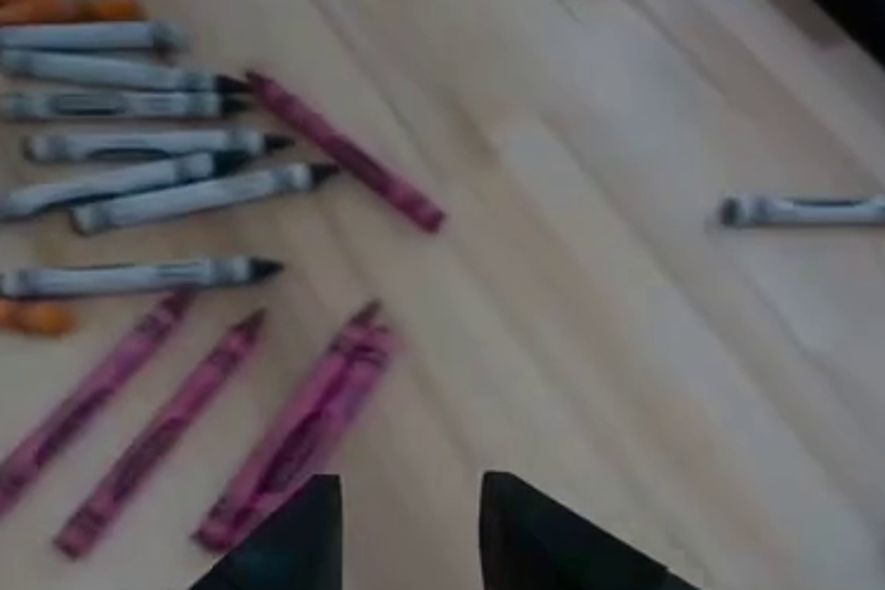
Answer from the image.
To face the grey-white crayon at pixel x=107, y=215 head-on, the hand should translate 8.6 centimeters left and 1.5 centimeters up.
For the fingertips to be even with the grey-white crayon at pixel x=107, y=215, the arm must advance 15.9 centimeters.
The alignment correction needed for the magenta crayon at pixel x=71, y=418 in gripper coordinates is 8.8 centimeters left and 3.7 centimeters down.
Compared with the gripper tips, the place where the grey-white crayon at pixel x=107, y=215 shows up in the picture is higher.
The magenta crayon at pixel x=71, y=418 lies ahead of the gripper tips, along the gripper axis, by 11.1 centimeters.
